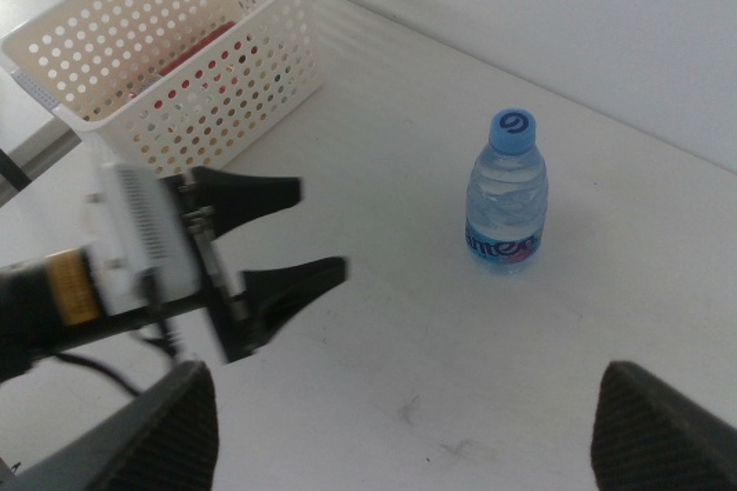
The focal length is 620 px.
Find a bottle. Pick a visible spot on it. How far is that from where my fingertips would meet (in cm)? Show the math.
Where the fingertips would meet: at (401, 414), depth ≈ 11.9 cm
Bottle: at (507, 189), depth ≈ 46.3 cm
Forward = object depth − fingertip depth = 46.3 − 11.9 = 34.4 cm
Right of the fingertips ≈ 10.0 cm
Down from the fingertips ≈ -7.4 cm
Distance = √(forward² + right² + down²) = √(34.4² + 10.0² + (-7.4)²) = 36.6 cm
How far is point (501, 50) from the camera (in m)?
0.68
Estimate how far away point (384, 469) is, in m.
0.48
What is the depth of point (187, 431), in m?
0.10
